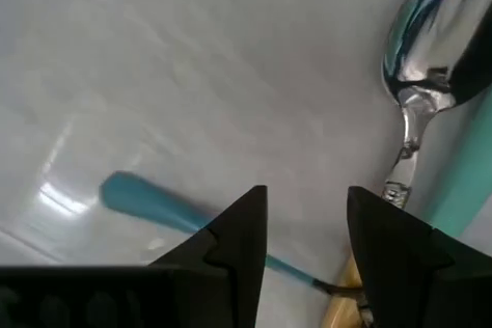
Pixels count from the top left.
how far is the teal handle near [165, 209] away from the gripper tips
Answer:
Close to 79 mm.
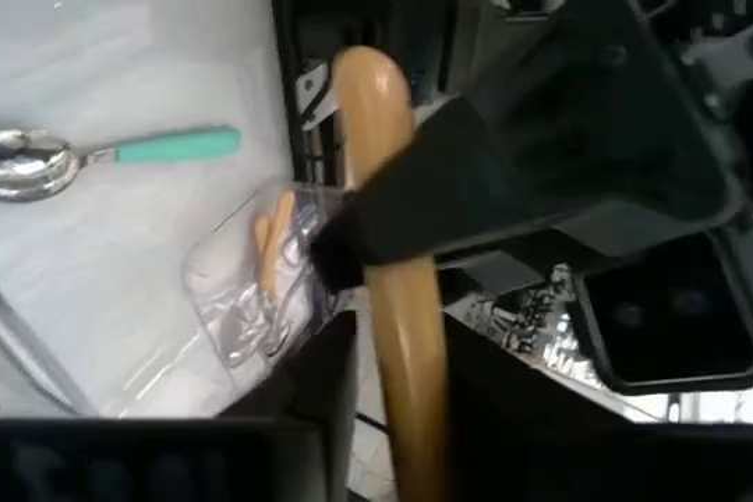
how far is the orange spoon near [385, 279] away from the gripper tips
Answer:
Close to 21 mm.
